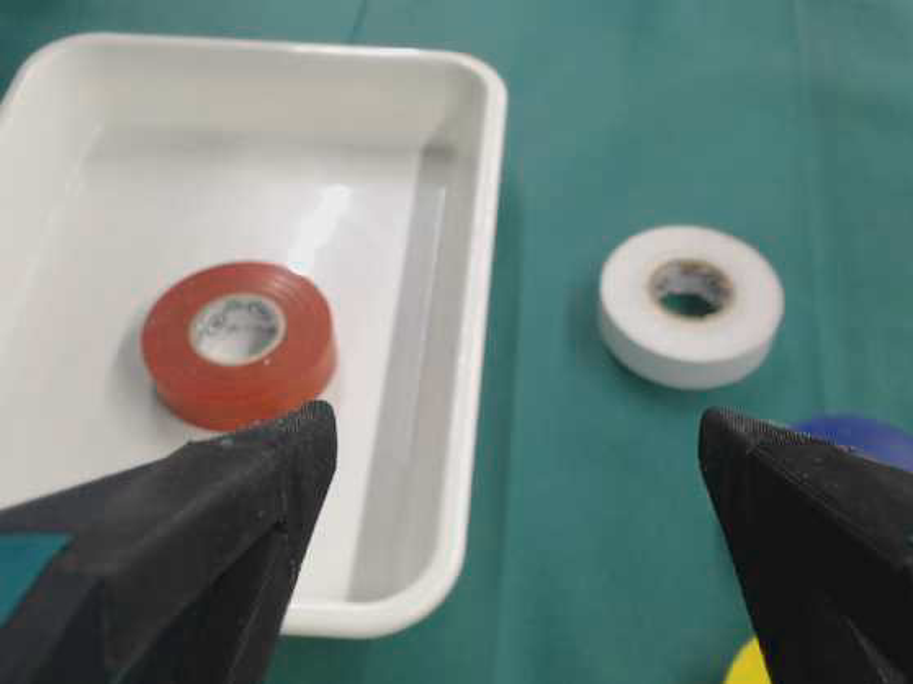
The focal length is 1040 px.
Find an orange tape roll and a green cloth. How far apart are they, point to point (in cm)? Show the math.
Orange tape roll: at (238, 339), depth ~ 42.9 cm
Green cloth: at (856, 138), depth ~ 52.5 cm
Difference in the image plane ~ 30.6 cm
Depth difference = 52.5 - 42.9 = 9.6 cm
Distance = sqrt(difference in the image plane**2 + depth difference**2) = sqrt(30.6**2 + 9.6**2) = 32.1 cm
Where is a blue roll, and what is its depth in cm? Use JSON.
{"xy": [871, 437], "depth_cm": 38.9}
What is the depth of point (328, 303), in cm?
41.8
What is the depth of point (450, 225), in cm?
46.6
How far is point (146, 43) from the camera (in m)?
0.479
